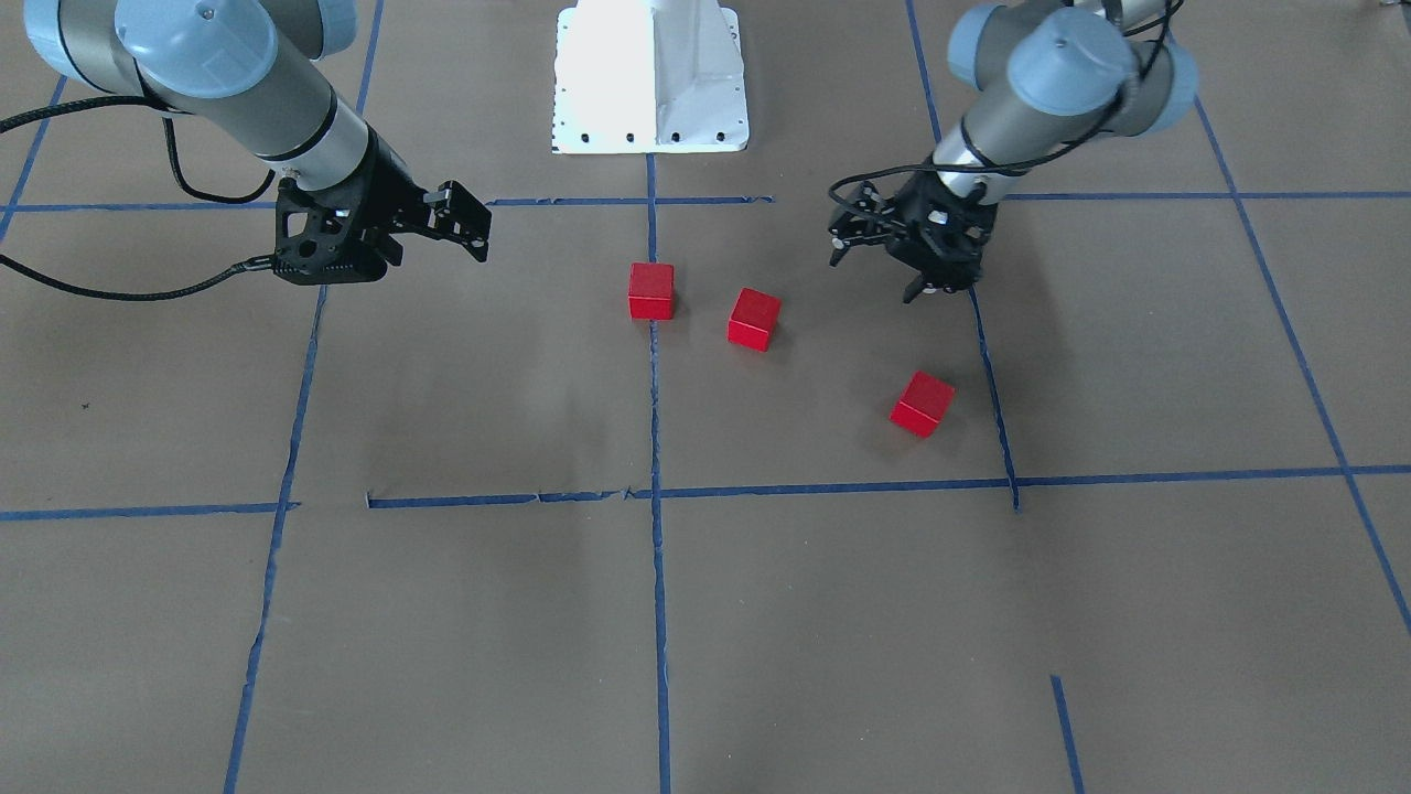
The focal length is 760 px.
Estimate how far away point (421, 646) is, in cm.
75.9
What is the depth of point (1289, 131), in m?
1.10
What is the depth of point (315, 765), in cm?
71.3
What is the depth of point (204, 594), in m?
0.78
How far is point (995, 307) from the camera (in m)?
0.96
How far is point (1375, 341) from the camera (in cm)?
96.2
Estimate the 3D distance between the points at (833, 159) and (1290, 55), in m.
0.76
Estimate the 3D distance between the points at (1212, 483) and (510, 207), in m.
0.91
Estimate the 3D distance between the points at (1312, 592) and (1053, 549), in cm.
27.8
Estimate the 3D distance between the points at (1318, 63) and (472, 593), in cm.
142.3
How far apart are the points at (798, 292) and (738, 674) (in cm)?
45.9
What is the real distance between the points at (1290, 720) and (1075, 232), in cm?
60.6
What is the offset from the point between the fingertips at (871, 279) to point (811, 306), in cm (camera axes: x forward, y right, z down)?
11.2, -5.0, 1.5
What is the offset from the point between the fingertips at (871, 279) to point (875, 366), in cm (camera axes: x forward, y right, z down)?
8.4, 2.3, 9.1
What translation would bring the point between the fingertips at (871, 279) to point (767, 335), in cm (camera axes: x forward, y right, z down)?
6.1, -10.8, 5.6
